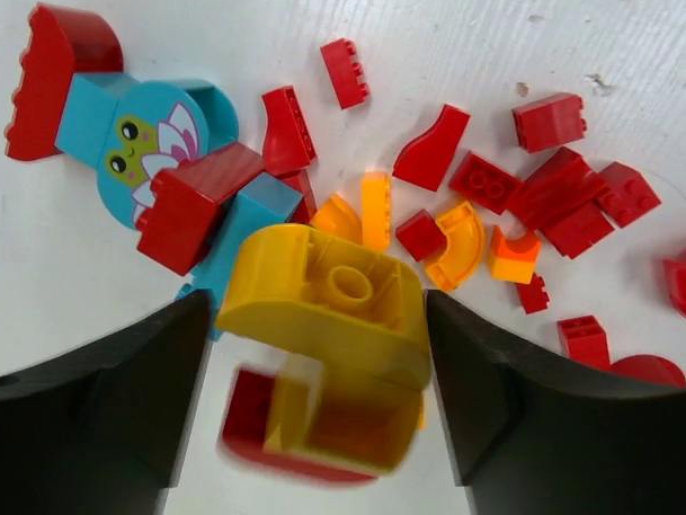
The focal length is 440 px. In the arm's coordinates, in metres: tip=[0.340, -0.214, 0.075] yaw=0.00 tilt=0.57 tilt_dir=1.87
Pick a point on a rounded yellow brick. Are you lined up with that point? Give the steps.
Rounded yellow brick: at (329, 301)
Going straight down, the gripper lands at: (314, 298)
Offset right in the picture ≈ 0.011 m
Offset up in the picture ≈ 0.014 m
Picture right, in the arm's axes = (cos(yaw), sin(yaw)) = (cos(0.00), sin(0.00)) = (1.000, 0.000)
Picture up, in the arm's axes = (-sin(yaw), cos(yaw)) = (0.000, 1.000)
Move = offset right * picture right + offset up * picture up = 0.011 * (1.000, 0.000) + 0.014 * (0.000, 1.000) = (0.011, 0.014) m
Goal = tip + move = (0.340, -0.214) + (0.011, 0.014) = (0.351, -0.200) m
Length of the move = sqrt(0.011^2 + 0.014^2) = 0.018 m
Lined up (within 0.02 m)? 0.018 < 0.02, so yes
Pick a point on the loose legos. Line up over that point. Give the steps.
Loose legos: at (531, 188)
Going straight down, the gripper lands at: (314, 298)
Offset right in the picture ≈ 0.076 m
Offset up in the picture ≈ 0.029 m
Picture right, in the arm's axes = (cos(yaw), sin(yaw)) = (cos(0.00), sin(0.00)) = (1.000, 0.000)
Picture up, in the arm's axes = (-sin(yaw), cos(yaw)) = (0.000, 1.000)
Move = offset right * picture right + offset up * picture up = 0.076 * (1.000, 0.000) + 0.029 * (0.000, 1.000) = (0.076, 0.029) m
Goal = tip + move = (0.340, -0.214) + (0.076, 0.029) = (0.416, -0.185) m
Length of the move = sqrt(0.076^2 + 0.029^2) = 0.081 m
Lined up before moving (within 0.02 m)? 0.081 >= 0.02, so no
